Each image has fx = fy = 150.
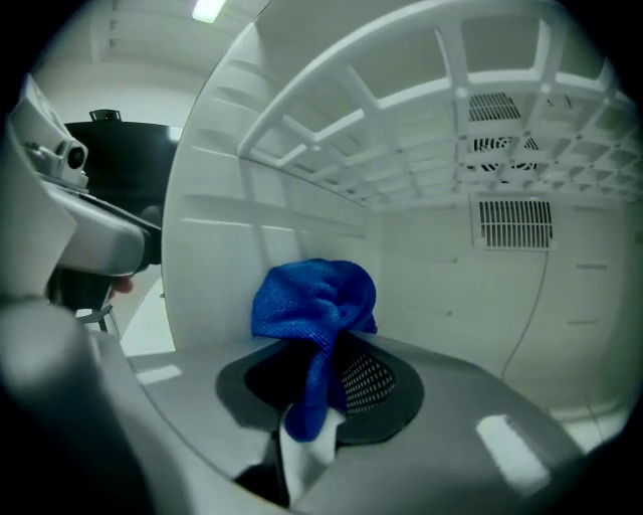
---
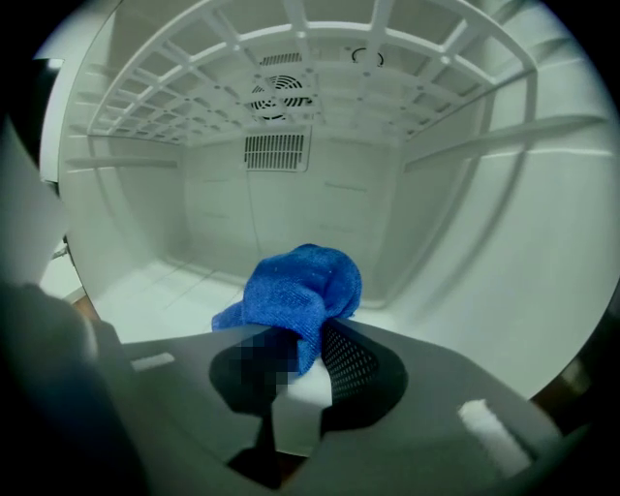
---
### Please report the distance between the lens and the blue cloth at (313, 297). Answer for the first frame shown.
Maybe 9.7 centimeters.

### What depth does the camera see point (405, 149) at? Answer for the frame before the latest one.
6.8 centimeters, roughly.

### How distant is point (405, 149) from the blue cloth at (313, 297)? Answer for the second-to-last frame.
~10.4 centimeters

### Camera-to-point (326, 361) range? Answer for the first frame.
Maybe 8.6 centimeters.

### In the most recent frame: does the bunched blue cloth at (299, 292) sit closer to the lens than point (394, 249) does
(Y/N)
Y

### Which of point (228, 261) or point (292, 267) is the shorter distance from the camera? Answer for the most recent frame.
Closer: point (292, 267)

